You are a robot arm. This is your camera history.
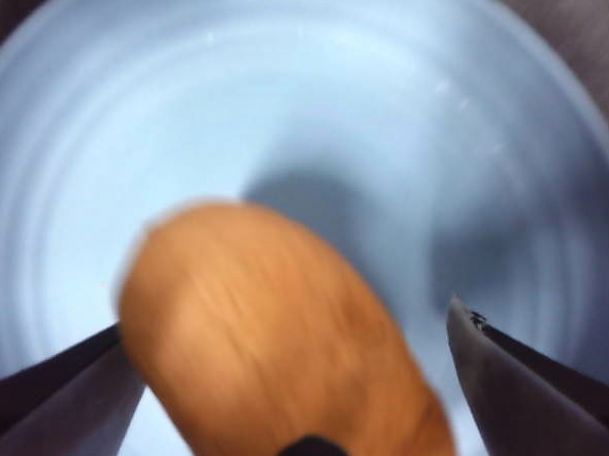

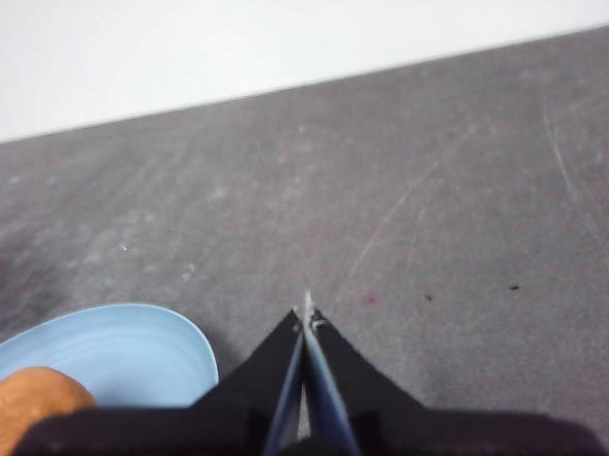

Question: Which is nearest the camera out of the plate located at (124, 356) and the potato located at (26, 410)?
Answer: the potato

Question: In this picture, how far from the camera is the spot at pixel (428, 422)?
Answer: 2.2 inches

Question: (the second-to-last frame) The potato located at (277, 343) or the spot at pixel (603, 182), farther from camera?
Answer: the spot at pixel (603, 182)

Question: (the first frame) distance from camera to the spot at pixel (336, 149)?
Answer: 5.6 inches

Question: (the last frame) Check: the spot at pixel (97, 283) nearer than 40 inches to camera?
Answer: yes

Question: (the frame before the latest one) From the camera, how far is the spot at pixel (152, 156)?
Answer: 5.8 inches

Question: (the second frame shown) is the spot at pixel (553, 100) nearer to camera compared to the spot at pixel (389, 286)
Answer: no

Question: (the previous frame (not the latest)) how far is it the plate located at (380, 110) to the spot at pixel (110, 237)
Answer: 3.8 inches

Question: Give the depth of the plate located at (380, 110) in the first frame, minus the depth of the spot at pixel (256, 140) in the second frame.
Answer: -17.9 inches

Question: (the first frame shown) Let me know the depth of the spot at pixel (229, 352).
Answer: 3.5 inches

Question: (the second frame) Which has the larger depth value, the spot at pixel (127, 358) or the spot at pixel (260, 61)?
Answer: the spot at pixel (260, 61)

